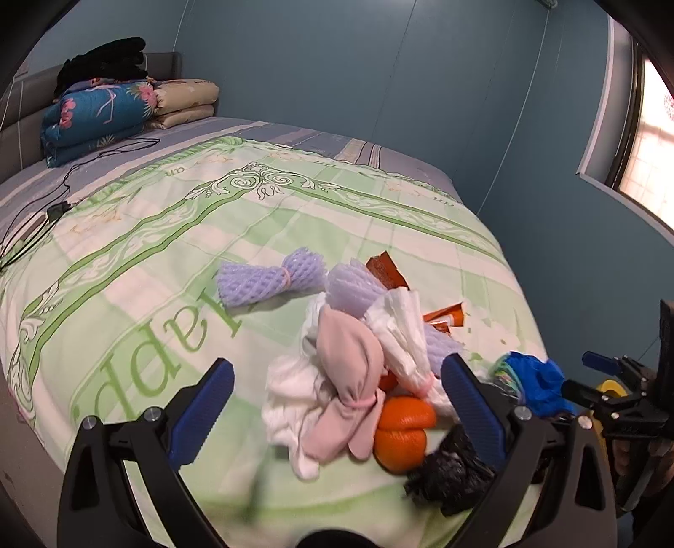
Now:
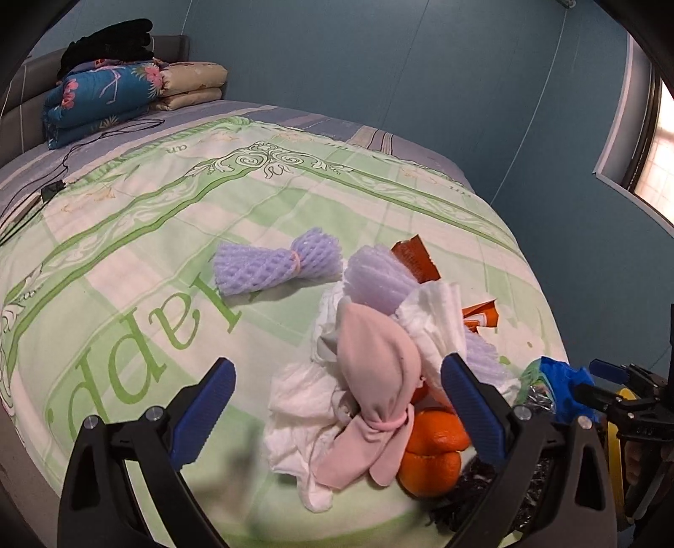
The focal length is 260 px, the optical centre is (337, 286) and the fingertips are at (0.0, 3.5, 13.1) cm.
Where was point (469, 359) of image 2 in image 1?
[432, 353]
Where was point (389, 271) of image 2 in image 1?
[359, 283]
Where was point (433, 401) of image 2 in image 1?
[402, 389]
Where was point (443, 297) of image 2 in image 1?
[401, 301]
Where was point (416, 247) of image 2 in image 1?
[385, 261]
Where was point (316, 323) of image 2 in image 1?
[303, 327]
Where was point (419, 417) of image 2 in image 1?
[391, 401]
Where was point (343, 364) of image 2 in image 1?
[321, 356]
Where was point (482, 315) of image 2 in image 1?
[449, 316]
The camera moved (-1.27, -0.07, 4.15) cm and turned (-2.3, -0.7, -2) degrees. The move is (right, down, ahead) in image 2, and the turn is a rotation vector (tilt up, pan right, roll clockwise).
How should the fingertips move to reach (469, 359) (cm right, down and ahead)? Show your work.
Same point in image 1: (432, 353)
Lens distortion: too large to triangulate
Depth ≈ 16.0 cm
Right of the camera ≈ 9.3 cm
Down from the camera ≈ 5.1 cm
From the fingertips = (right, down, depth) − fingertips = (9.3, 5.1, 16.0) − (0.0, 3.5, 13.1) = (9.3, 1.6, 2.9) cm
Between the fingers? no
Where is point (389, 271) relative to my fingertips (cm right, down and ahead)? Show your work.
Same point in image 1: (359, 283)
Lens distortion: small
With the camera's turn undone = (359, 283) rotated by (2.3, 0.7, 2) degrees = (363, 273)
Shift in x = 363 − 389 = -26 px
Pixels from centre = 363 − 337 = 26 px
Depth = (focal length × move right − pixels from centre × move ahead) / shift = (260 × (-1.27) − 26 × 4.15) / (-26) = (-330.2 − 107.9) / (-26) = -438.1 / (-26) = 16.9 cm
Right of the camera = (x − centre x) × depth / focal length = (389 − 337) × 16.9 / 260 = 3.4 cm
Down from the camera = (y − centre y) × depth / focal length = (271 − 286) × 16.9 / 260 = -1.0 cm
From the fingertips = (right, down, depth) − fingertips = (3.4, -1.0, 16.9) − (0.0, 3.5, 13.1) = (3.4, -4.5, 3.8) cm
Between the fingers? no
